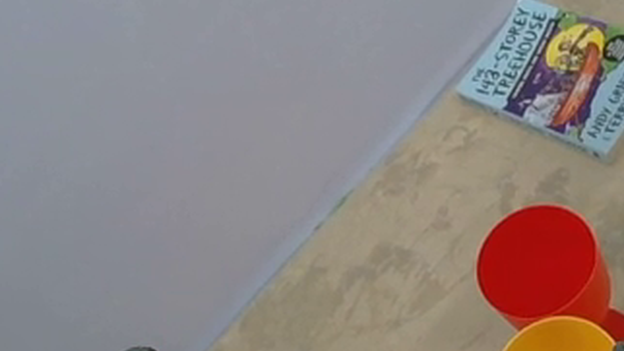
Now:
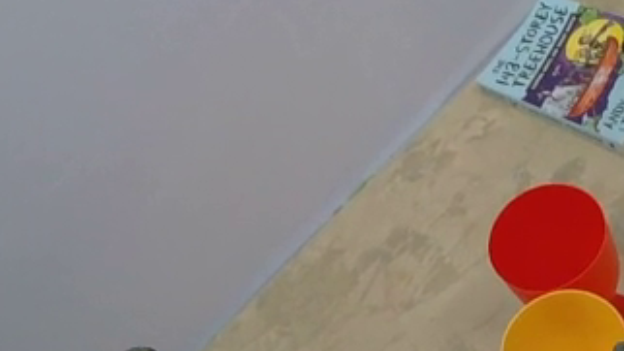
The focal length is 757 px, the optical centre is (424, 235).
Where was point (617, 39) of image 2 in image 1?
[597, 45]
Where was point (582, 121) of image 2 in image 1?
[565, 130]
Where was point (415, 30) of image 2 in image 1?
[392, 40]
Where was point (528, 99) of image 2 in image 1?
[509, 108]
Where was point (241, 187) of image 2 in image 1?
[219, 208]
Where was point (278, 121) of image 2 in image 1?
[254, 139]
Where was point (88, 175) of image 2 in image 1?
[59, 205]
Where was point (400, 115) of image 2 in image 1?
[379, 127]
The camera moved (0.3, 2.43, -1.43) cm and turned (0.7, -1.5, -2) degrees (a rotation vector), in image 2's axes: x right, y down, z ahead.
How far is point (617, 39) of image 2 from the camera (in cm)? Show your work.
Same point in image 1: (597, 45)
Lens distortion: small
Corrected for the turn = (597, 45) rotated by (-0.7, 1.5, 2) degrees = (624, 60)
Parallax in y = 60 - 39 = 21 px
Pixels from centre = 60 - 235 = -175 px
Depth = (focal length · move down - pixels from centre · move ahead) / parallax = (757 · 2.43 - (-175) · (-1.43)) / 21 = (1839.51 - 250.25) / 21 = 1589.26 / 21 = 75.7 cm
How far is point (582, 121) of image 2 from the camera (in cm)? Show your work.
Same point in image 1: (565, 130)
Lens distortion: small
Corrected for the turn = (565, 130) rotated by (-0.7, 1.5, 2) degrees = (589, 144)
Parallax in y = 144 - 121 = 23 px
Pixels from centre = 144 - 235 = -91 px
Depth = (focal length · move down - pixels from centre · move ahead) / parallax = (757 · 2.43 - (-91) · (-1.43)) / 23 = (1839.51 - 130.13) / 23 = 1709.38 / 23 = 74.3 cm
